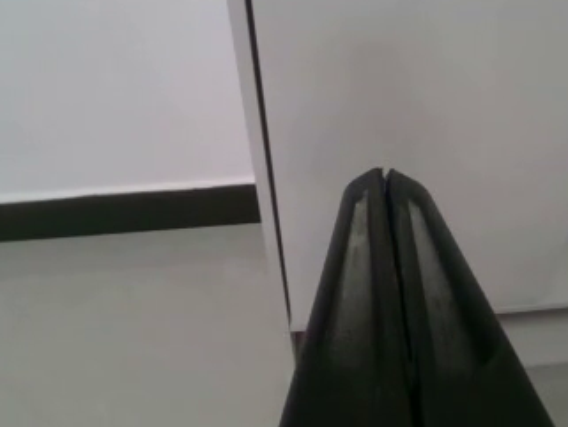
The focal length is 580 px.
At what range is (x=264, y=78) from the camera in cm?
33.0

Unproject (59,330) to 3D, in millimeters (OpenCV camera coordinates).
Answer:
(-270, 141, 708)

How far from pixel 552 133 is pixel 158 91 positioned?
1.406 feet

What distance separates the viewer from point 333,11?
0.30 metres

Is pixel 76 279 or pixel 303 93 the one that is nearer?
pixel 303 93

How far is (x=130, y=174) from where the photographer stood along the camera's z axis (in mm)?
725

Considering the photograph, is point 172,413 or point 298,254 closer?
point 298,254

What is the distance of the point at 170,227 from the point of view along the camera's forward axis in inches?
30.74

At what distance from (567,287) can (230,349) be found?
380 millimetres

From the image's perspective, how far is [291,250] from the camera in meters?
0.45

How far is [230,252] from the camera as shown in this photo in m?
0.76

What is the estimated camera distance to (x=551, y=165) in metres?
0.39

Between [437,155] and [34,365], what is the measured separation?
540 mm

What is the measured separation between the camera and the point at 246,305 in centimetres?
71.1

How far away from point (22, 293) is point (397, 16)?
2.028 ft

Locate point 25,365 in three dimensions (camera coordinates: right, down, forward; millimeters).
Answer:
(-299, 177, 684)

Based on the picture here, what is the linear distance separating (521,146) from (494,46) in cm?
8.6

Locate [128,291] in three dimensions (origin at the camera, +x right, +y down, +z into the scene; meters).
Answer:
(-0.195, 0.098, 0.732)

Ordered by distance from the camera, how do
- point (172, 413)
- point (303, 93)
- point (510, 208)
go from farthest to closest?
point (172, 413)
point (510, 208)
point (303, 93)

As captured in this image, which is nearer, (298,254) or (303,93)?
(303,93)

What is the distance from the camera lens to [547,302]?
537 millimetres

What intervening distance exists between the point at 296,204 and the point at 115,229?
43.5 cm

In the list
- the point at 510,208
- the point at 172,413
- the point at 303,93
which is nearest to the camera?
the point at 303,93
